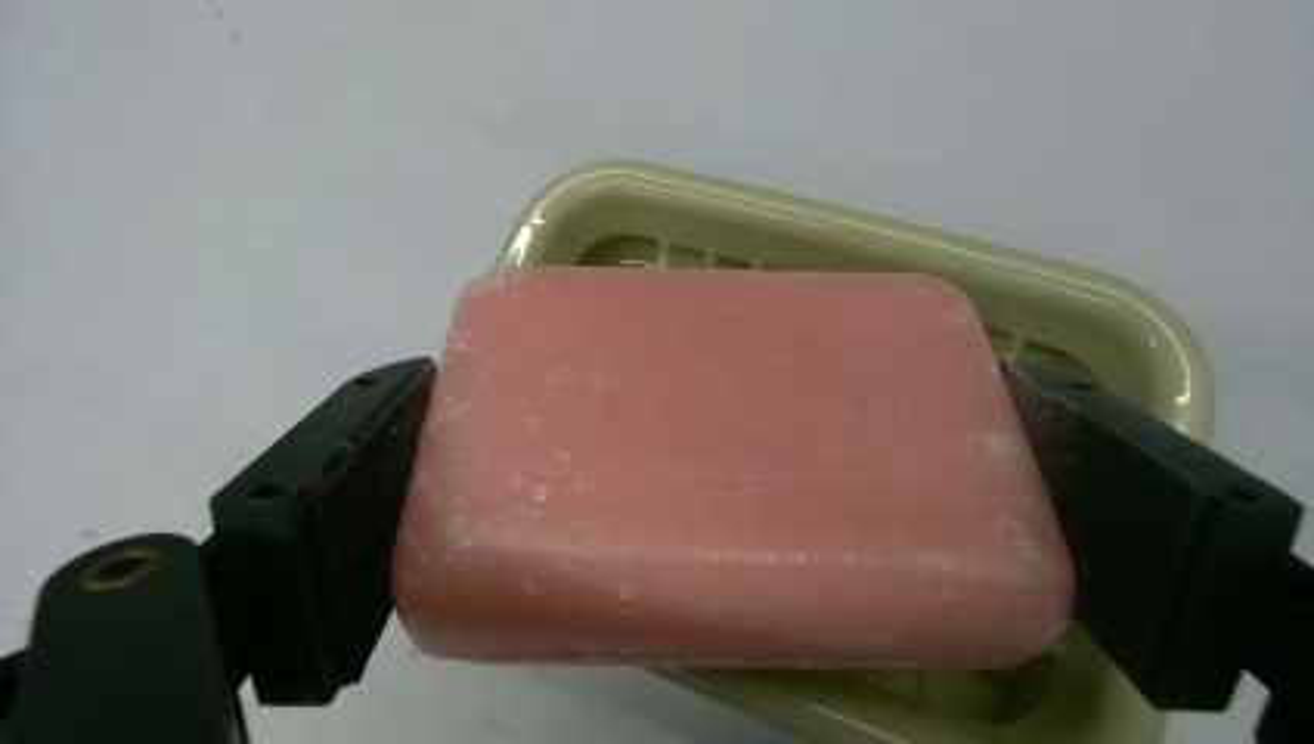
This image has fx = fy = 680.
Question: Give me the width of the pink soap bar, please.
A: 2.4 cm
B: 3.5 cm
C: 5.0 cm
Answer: C

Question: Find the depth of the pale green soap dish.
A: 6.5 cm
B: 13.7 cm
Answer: B

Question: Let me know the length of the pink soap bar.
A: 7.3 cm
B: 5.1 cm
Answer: A

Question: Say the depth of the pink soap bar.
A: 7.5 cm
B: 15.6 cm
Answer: A

